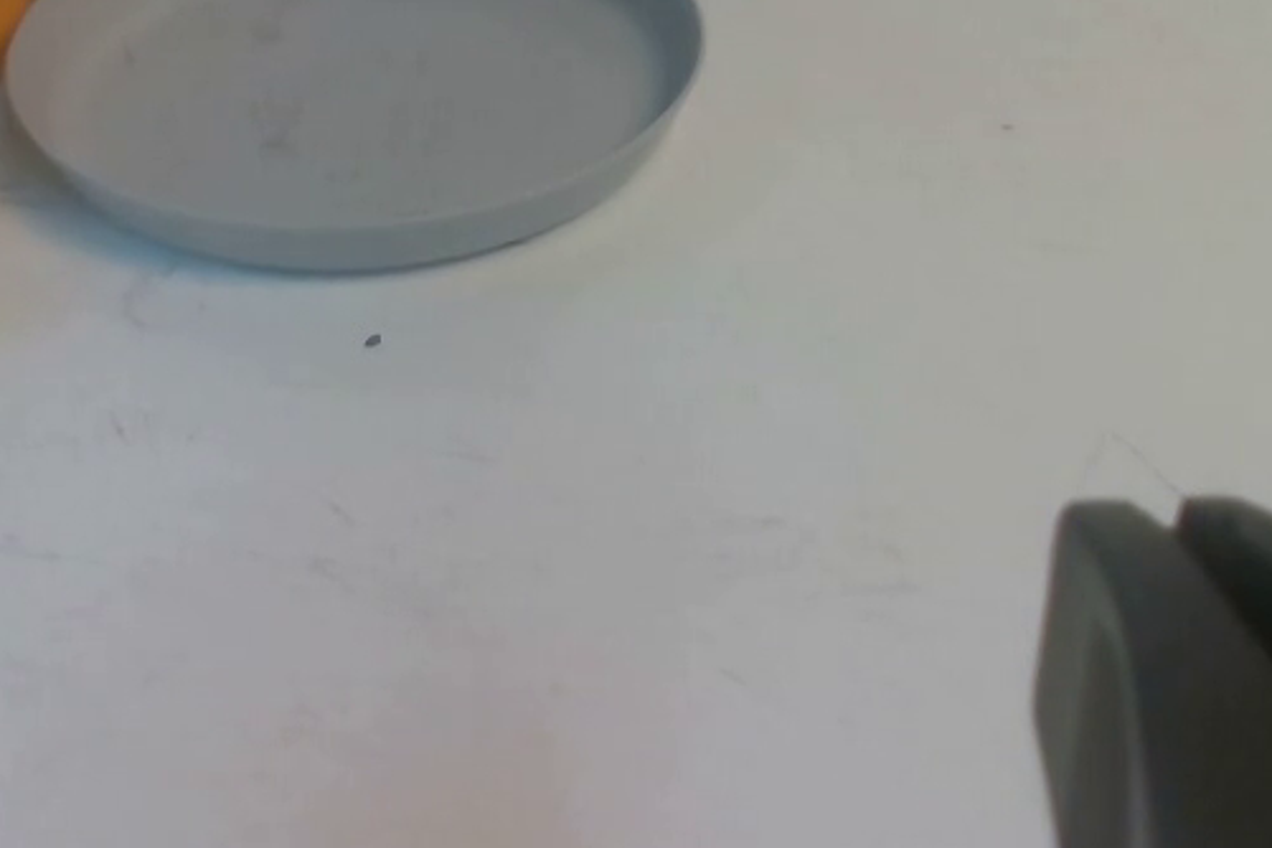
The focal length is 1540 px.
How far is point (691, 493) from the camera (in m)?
0.334
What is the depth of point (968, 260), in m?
0.400
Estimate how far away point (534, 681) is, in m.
0.296
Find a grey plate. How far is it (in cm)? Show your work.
Position in the image: (569, 166)
Endpoints: (6, 97), (698, 61)
Apparent size = √((698 − 6)² + (97 − 61)²) = 693 px
Actual size ≈ 19.3 cm
Distance from the camera = focal length × actual size ÷ apparent size = 1540 × 19.3 ÷ 693 = 42.9 cm
